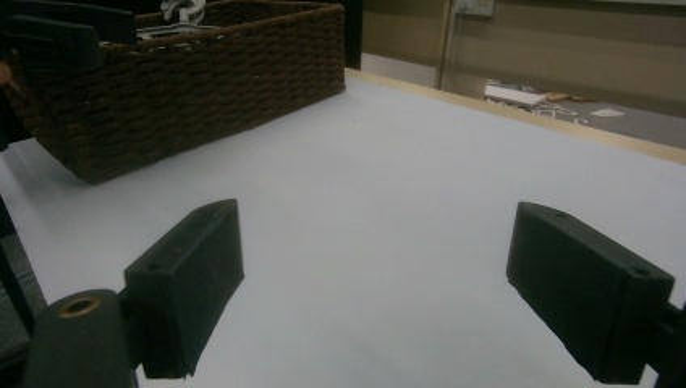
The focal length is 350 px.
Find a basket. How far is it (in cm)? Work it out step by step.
Position in the image: (201, 83)
Edges: (169, 36), (202, 143)
Span in pixels = sqrt((202 - 169)^2 + (143 - 36)^2) = 112 px
Actual span ≈ 11.6 cm
Depth = focal length * actual span / span in pixels = 350 * 11.6 / 112 = 36.2 cm
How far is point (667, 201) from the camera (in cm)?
31.2
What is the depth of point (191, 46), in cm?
36.5
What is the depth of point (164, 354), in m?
0.069
